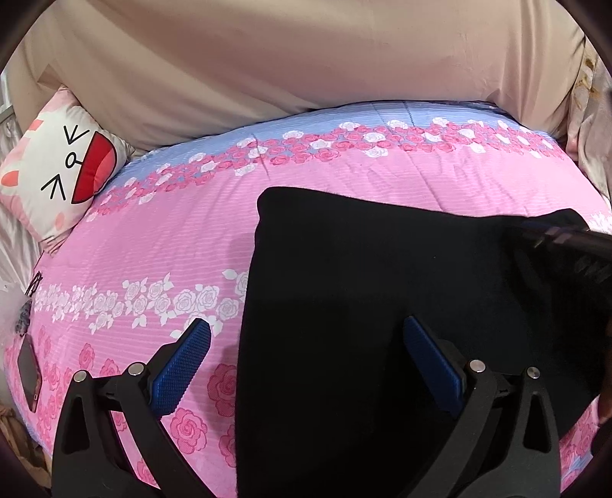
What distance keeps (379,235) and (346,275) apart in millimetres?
36

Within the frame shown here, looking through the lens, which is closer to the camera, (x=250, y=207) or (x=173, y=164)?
(x=250, y=207)

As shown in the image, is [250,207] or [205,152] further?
[205,152]

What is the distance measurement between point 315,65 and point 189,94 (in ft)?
0.83

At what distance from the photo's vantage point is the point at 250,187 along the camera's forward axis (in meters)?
0.29

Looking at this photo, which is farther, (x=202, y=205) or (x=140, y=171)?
(x=140, y=171)

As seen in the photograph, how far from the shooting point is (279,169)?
313 mm

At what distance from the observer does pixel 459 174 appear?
254 mm

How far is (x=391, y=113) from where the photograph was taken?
397mm

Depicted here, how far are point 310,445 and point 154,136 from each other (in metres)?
0.64

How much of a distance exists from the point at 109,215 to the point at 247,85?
37.1 cm

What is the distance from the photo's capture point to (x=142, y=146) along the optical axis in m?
0.48

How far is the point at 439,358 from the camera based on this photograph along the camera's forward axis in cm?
7.1

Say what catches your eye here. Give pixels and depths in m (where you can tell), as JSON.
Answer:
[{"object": "phone", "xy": [28, 377]}, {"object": "pink rose-print quilt", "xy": [173, 237], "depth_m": 0.257}, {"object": "cartoon-face cushion", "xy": [61, 167]}]

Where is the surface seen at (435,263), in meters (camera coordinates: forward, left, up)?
(0.129, -0.080, -0.008)

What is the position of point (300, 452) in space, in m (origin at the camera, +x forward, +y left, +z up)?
(0.079, 0.002, -0.092)

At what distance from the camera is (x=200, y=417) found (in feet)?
0.41

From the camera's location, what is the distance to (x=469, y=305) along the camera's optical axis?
0.11m
